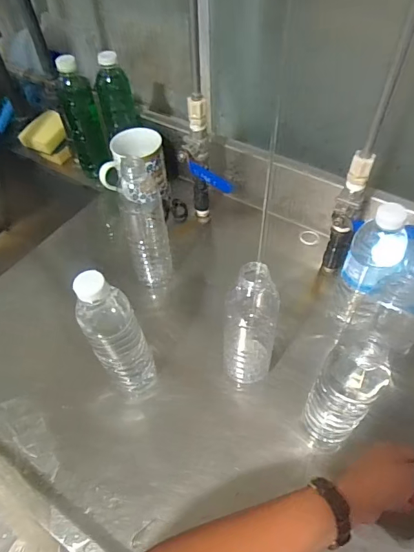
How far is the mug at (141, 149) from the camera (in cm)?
72.6
